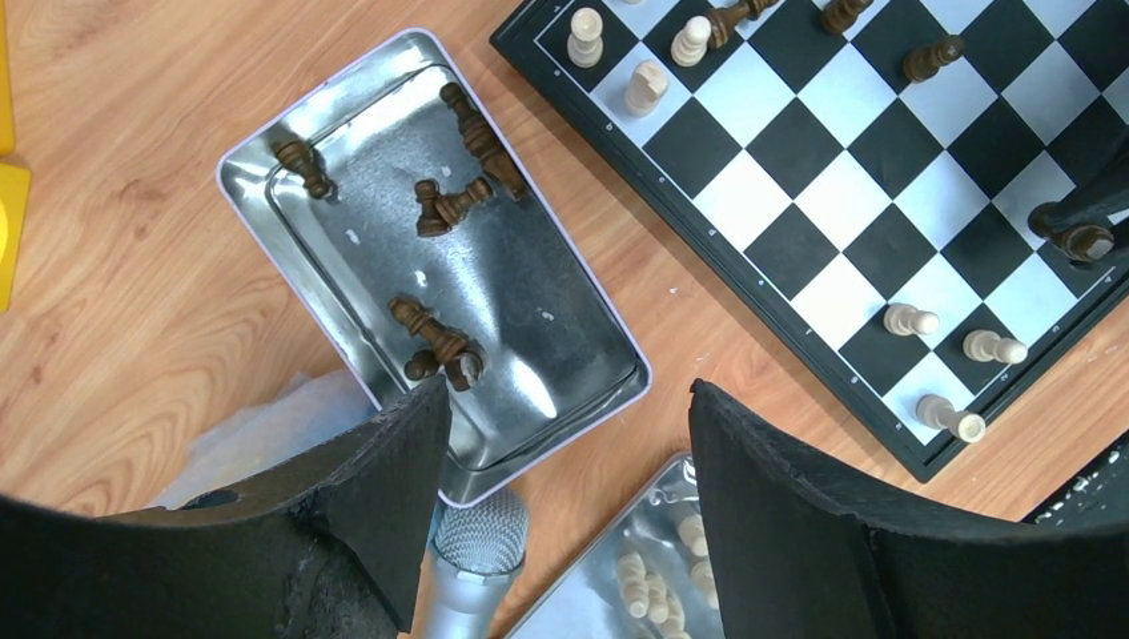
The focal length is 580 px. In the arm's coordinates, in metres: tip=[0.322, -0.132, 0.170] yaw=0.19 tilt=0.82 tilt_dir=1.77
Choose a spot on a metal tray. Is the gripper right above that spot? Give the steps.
Metal tray: at (499, 276)
Spot straight below the gripper: (573, 335)
Gap right in the image ≈ -0.038 m
Gap up in the image ≈ 0.031 m
Image right, in the arm's axes = (cos(yaw), sin(yaw)) = (cos(0.19), sin(0.19)) = (0.982, 0.189)
Image up, in the arm's axes = (-sin(yaw), cos(yaw)) = (-0.189, 0.982)
Move = gap right × image right + gap up × image up = -0.038 × (0.982, 0.189) + 0.031 × (-0.189, 0.982) = (-0.043, 0.023) m
New position = tip + move = (0.322, -0.132) + (-0.043, 0.023) = (0.279, -0.109) m
Distance to move = √((-0.043)² + 0.023²) = 0.049 m
Lined up (within 0.02 m)? 0.049 ≥ 0.02, so no
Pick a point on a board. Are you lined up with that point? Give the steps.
Board: at (844, 180)
Spot straight below the gripper: (573, 335)
Gap right in the image ≈ 0.133 m
Gap up in the image ≈ 0.079 m
Image right, in the arm's axes = (cos(yaw), sin(yaw)) = (cos(0.19), sin(0.19)) = (0.982, 0.189)
Image up, in the arm's axes = (-sin(yaw), cos(yaw)) = (-0.189, 0.982)
Move = gap right × image right + gap up × image up = 0.133 × (0.982, 0.189) + 0.079 × (-0.189, 0.982) = (0.116, 0.103) m
New position = tip + move = (0.322, -0.132) + (0.116, 0.103) = (0.438, -0.029) m
Distance to move = √(0.116² + 0.103²) = 0.155 m
Lined up (within 0.02 m)? 0.155 ≥ 0.02, so no
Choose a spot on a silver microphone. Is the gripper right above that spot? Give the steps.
Silver microphone: at (479, 535)
Spot straight below the gripper: (573, 335)
Gap right in the image ≈ -0.043 m
Gap up in the image ≈ -0.092 m
Image right, in the arm's axes = (cos(yaw), sin(yaw)) = (cos(0.19), sin(0.19)) = (0.982, 0.189)
Image up, in the arm's axes = (-sin(yaw), cos(yaw)) = (-0.189, 0.982)
Move = gap right × image right + gap up × image up = -0.043 × (0.982, 0.189) + (-0.092) × (-0.189, 0.982) = (-0.025, -0.098) m
New position = tip + move = (0.322, -0.132) + (-0.025, -0.098) = (0.297, -0.230) m
Distance to move = √((-0.025)² + (-0.098)²) = 0.101 m
Lined up (within 0.02 m)? 0.101 ≥ 0.02, so no
